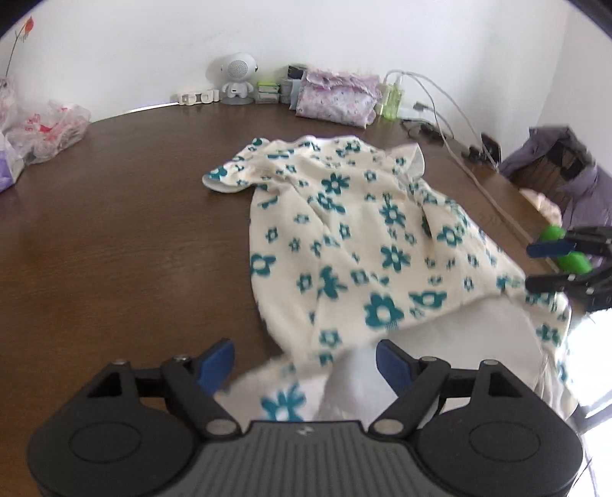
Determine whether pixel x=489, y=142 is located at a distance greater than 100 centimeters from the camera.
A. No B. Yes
A
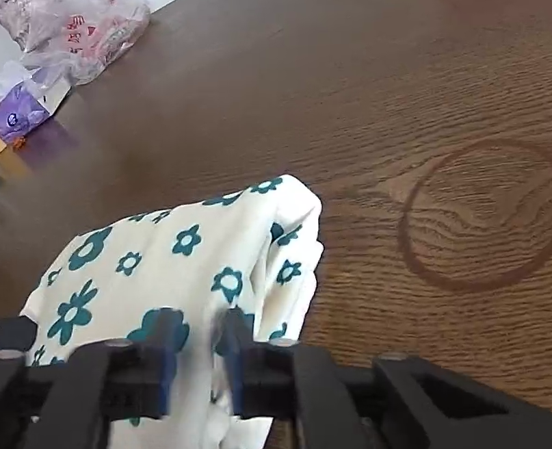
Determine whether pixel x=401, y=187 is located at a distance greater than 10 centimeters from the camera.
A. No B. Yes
B
